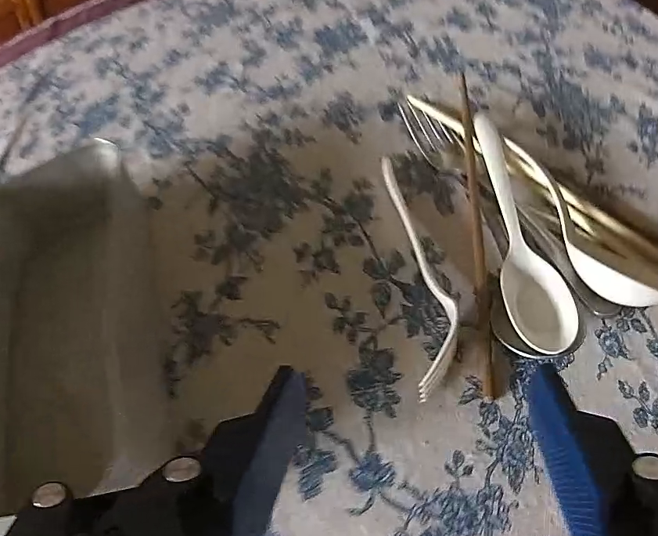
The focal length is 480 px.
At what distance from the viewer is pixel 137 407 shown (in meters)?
0.17

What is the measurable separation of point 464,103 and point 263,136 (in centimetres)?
14.1

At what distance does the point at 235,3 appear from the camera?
485 millimetres

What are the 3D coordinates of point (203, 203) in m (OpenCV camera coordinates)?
(-0.079, -0.039, 0.291)

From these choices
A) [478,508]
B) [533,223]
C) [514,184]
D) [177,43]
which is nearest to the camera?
[478,508]

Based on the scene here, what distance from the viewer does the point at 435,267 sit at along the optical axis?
9.39 inches

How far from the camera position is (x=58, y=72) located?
1.540 feet

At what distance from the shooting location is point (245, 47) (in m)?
0.41

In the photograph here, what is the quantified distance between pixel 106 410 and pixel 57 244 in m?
0.13

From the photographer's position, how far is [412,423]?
193 millimetres

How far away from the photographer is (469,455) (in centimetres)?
18.1

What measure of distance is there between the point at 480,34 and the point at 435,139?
160 mm

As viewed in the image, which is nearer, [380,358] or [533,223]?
[380,358]

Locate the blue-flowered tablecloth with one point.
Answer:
(341, 505)

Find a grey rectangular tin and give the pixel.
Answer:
(36,316)

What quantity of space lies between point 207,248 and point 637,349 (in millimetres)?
232

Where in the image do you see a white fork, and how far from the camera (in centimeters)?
(427,269), 22.6 centimeters

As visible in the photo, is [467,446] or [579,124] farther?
[579,124]

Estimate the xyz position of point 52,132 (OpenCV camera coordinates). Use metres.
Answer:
(-0.263, -0.119, 0.383)

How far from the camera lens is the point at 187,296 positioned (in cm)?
25.1
